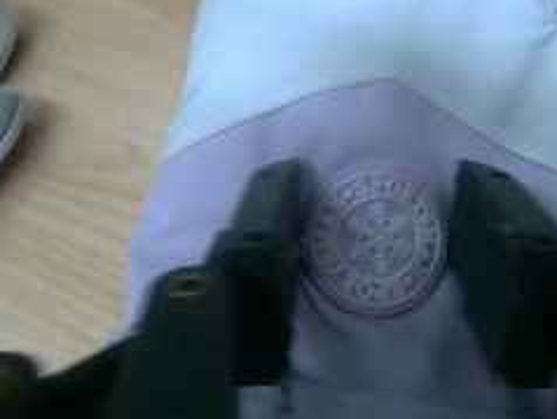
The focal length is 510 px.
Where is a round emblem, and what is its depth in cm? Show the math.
Pixel: (377, 232)
Endpoints: (375, 172), (375, 314)
Apparent size = 314 - 172 = 142 px
True size ≈ 2.5 cm
Depth = focal length * true size / apparent size = 510 * 2.5 / 142 = 9.0 cm
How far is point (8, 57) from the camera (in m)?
0.169
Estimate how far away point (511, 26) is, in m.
0.110
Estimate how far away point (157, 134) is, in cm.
14.8
